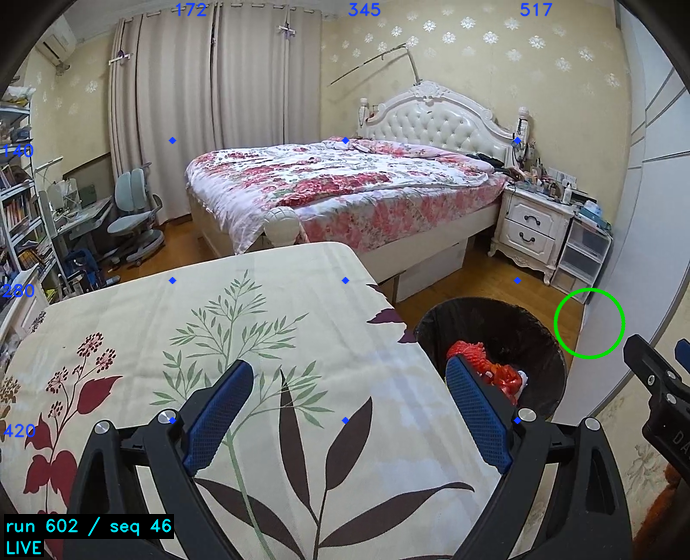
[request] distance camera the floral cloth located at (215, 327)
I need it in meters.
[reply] 0.3 m
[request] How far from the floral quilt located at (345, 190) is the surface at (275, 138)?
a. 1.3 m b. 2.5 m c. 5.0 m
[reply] b
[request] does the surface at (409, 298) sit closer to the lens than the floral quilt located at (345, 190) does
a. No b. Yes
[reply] a
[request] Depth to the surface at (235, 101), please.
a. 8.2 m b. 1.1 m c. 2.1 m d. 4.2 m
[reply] c
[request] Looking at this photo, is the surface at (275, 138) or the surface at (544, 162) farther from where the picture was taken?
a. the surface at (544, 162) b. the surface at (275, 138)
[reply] b
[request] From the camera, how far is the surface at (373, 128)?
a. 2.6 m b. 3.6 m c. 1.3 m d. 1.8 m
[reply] a
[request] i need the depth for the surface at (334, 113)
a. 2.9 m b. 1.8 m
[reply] a
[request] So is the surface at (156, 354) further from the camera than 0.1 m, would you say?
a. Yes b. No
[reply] a
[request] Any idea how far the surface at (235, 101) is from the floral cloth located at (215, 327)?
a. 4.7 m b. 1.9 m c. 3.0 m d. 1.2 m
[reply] c
